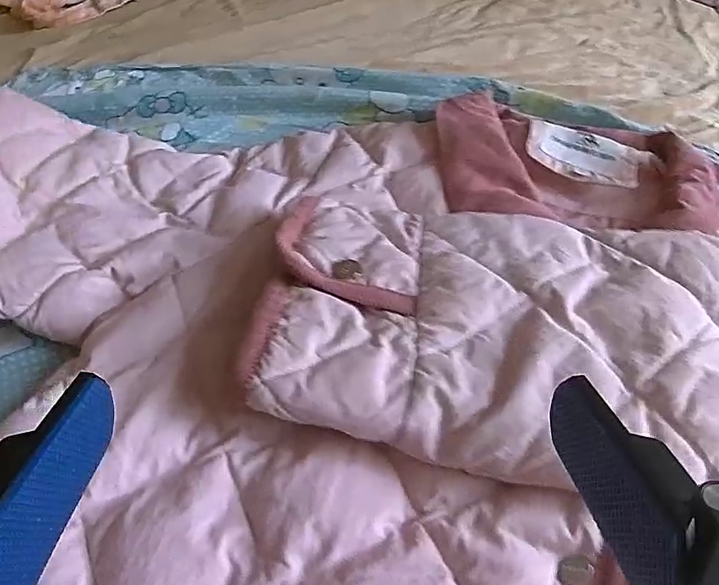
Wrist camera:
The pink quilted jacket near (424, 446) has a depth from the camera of 23 cm.
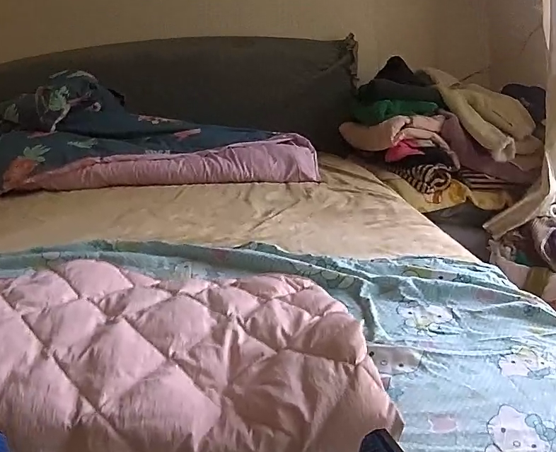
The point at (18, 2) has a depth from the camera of 200 cm.
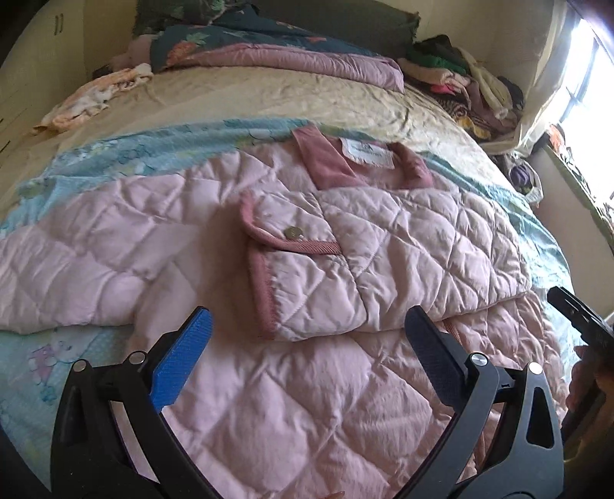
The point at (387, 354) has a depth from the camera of 17 cm.
